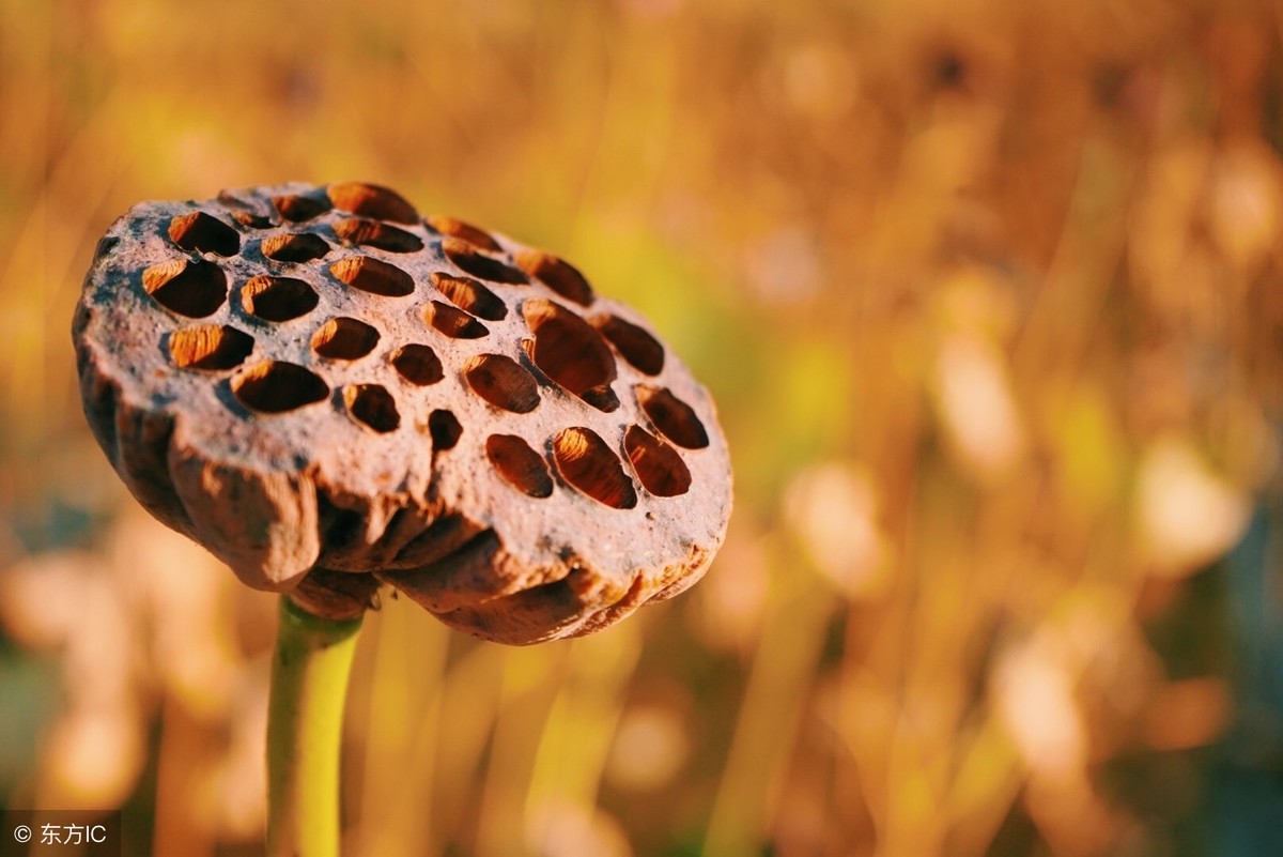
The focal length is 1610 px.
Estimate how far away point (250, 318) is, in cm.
22.5
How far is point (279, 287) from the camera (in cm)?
23.1
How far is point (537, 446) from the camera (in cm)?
22.9
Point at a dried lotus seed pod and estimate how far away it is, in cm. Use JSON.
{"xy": [397, 413], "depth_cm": 21.9}
